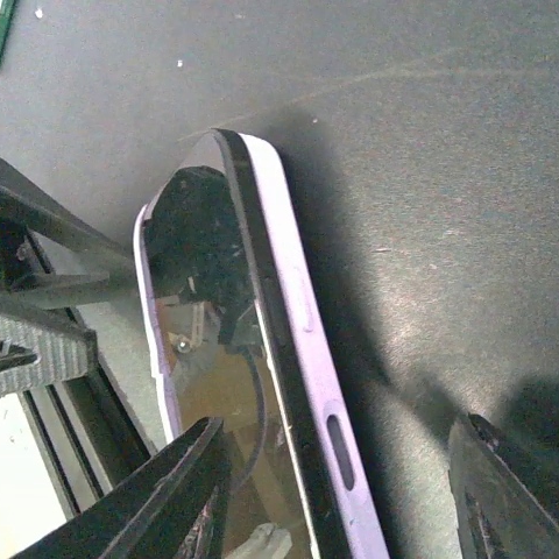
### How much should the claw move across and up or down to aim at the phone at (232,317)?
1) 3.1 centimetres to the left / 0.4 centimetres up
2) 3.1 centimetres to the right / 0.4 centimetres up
1

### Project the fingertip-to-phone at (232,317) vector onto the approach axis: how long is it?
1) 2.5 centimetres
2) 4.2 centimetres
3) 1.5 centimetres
2

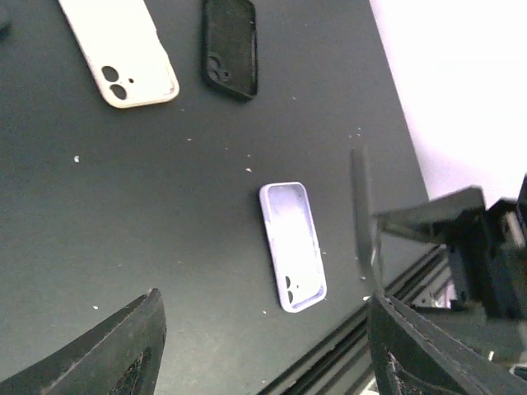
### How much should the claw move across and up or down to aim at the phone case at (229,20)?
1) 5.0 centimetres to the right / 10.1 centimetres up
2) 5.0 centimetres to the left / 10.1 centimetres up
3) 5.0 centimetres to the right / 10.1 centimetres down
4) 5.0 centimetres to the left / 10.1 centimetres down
2

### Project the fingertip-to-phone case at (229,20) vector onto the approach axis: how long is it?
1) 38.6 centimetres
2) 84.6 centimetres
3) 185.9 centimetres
1

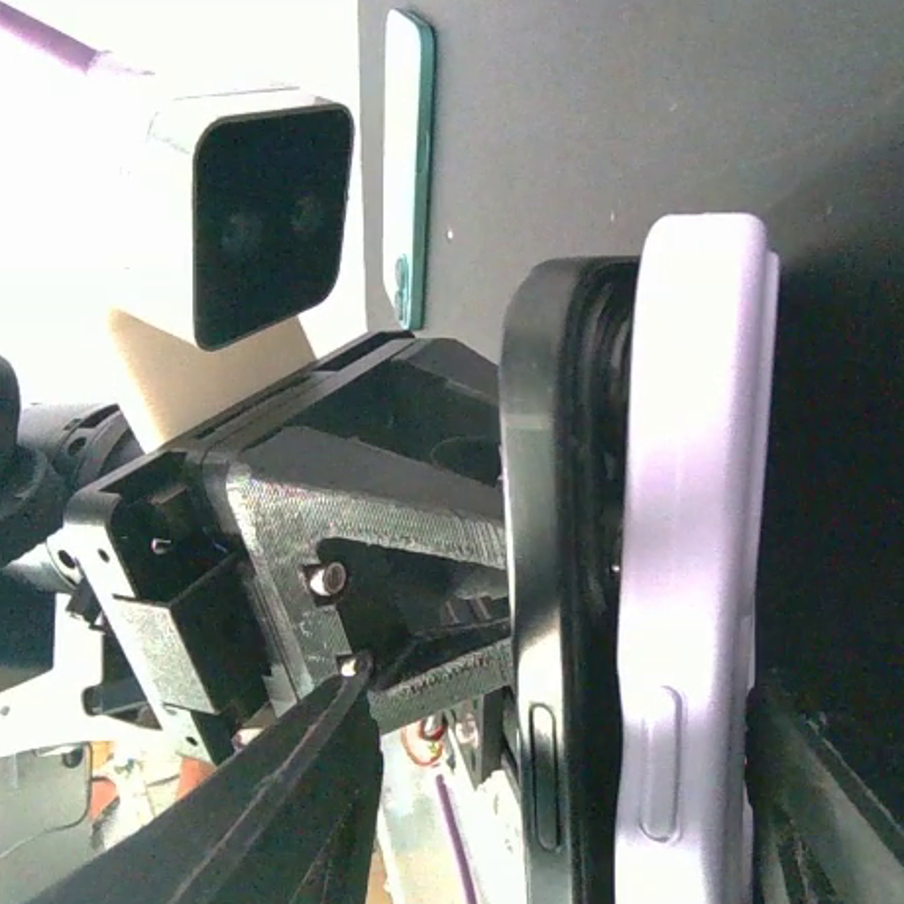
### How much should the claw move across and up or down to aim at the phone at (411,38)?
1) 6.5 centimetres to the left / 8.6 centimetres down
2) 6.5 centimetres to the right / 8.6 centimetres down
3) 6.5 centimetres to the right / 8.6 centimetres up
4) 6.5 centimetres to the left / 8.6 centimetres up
4

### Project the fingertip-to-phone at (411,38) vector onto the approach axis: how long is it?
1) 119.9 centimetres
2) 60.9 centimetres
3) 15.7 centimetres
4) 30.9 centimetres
4

